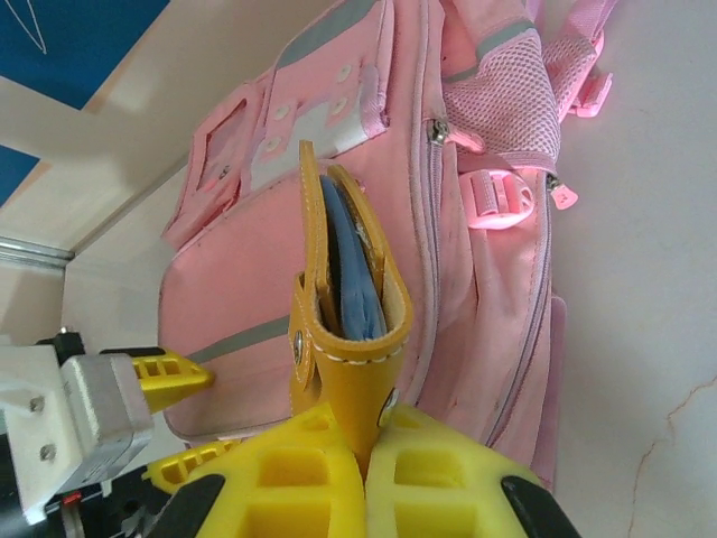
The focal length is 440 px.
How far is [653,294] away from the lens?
0.807 ft

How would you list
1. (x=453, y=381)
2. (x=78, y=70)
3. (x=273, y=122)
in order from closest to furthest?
(x=453, y=381), (x=273, y=122), (x=78, y=70)

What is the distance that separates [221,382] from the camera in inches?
10.77

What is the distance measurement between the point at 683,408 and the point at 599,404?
3.9 cm

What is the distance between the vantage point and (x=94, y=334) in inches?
27.18

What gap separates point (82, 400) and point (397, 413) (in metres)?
0.14

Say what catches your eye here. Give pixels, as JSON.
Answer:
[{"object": "mustard leather wallet", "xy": [347, 335]}]

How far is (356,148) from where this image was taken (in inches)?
10.02

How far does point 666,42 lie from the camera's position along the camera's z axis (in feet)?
0.89

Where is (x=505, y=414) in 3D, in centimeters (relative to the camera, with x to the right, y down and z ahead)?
(7.3, 7.1, 21.4)

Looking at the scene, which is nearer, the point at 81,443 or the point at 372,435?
the point at 372,435

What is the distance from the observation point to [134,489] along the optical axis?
0.692ft

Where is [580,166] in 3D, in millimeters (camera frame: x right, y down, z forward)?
(147, -67, 286)

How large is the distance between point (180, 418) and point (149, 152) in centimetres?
47.7

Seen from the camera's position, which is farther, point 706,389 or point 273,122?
point 273,122

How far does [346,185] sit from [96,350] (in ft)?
2.35

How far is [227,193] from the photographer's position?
0.34 metres

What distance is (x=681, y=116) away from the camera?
0.843ft
